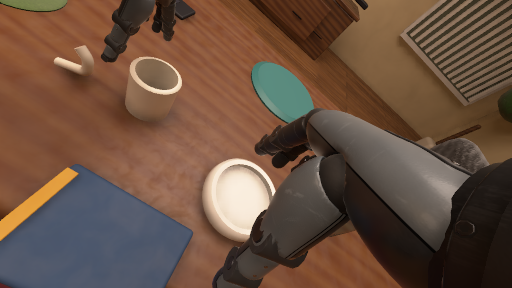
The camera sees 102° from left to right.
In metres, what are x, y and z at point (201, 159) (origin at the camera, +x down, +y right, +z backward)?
(0.035, -0.123, -0.475)

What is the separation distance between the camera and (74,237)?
28.2cm

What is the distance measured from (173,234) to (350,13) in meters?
2.324

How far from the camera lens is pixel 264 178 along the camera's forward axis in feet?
1.675

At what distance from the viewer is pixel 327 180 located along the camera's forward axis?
8.2cm

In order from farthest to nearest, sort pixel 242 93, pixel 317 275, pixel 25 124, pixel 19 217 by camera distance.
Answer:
pixel 242 93
pixel 317 275
pixel 25 124
pixel 19 217

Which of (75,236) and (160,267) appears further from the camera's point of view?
(160,267)

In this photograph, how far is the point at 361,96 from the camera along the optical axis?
2677 millimetres

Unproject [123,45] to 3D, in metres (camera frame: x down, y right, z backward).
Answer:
(-0.133, -0.180, -0.285)

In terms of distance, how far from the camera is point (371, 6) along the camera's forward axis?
248.6 centimetres

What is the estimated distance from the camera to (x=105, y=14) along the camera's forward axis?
52.2cm

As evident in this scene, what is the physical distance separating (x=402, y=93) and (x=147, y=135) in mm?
3552

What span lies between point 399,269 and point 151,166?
425mm

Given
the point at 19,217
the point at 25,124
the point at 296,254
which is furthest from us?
the point at 25,124

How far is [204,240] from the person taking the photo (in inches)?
15.56

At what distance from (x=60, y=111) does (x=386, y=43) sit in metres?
3.300

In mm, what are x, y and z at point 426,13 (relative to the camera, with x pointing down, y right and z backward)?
(-1431, 1870, -2305)

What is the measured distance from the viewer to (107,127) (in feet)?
1.301

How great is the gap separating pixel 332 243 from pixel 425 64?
3.177 metres

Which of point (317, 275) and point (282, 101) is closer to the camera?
point (317, 275)

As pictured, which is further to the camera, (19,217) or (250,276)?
(19,217)

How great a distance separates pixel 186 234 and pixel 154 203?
0.269 ft

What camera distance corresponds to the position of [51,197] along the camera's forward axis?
0.939ft
